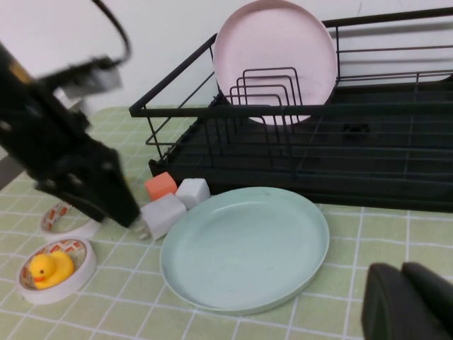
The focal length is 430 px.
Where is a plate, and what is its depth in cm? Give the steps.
Position in the image: (244, 251)
Endpoints: (161, 251), (326, 251)
Size in the image = 326 − 161 = 165 px
True size ≈ 18.2 cm
Depth = focal length × true size ÷ size in the image = 430 × 18.2 ÷ 165 = 47.4 cm
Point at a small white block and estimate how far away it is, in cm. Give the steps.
Position in the image: (192, 193)
Endpoints: (179, 198), (207, 182)
Size in the image = √((207 − 179)² + (198 − 182)²) = 32 px
True size ≈ 4.3 cm
Depth = focal length × true size ÷ size in the image = 430 × 4.3 ÷ 32 = 57.8 cm
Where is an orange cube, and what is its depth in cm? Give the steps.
Position in the image: (161, 185)
Endpoints: (147, 190), (174, 181)
Size in the image = √((174 − 147)² + (190 − 181)²) = 28 px
True size ≈ 3.7 cm
Depth = focal length × true size ÷ size in the image = 430 × 3.7 ÷ 28 = 56.8 cm
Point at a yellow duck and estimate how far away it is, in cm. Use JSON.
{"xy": [51, 268], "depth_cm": 47.7}
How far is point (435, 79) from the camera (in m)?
0.707
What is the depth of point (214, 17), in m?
0.740
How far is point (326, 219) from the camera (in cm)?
49.9
